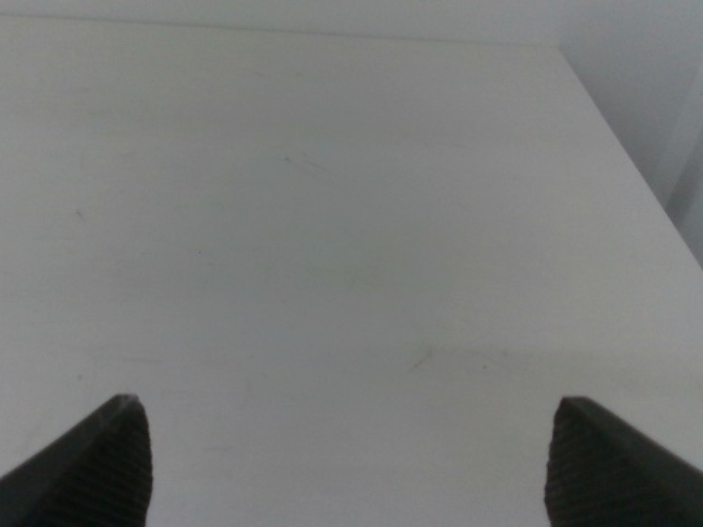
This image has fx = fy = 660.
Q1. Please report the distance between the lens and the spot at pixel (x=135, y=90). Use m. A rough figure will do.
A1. ~0.50 meters

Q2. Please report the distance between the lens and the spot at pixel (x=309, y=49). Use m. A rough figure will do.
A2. ~0.59 meters

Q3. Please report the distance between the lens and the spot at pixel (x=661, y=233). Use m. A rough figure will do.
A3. ~0.41 meters

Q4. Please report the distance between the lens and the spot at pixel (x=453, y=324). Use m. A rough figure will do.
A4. ~0.33 meters

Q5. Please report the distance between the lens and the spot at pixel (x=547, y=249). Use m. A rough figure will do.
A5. ~0.39 meters

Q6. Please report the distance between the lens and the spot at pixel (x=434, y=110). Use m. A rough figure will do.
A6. ~0.51 meters

